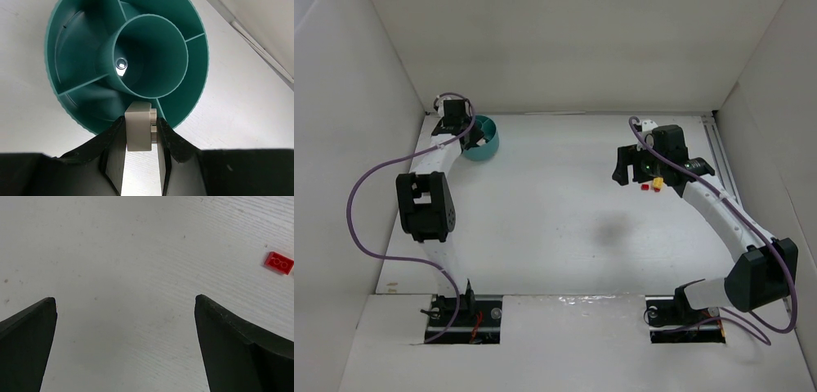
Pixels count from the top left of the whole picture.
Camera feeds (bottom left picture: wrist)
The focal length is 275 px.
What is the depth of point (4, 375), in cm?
9.0
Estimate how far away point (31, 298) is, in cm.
35.8
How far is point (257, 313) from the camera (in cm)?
29.7
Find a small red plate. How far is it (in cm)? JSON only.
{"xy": [279, 262], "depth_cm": 28.1}
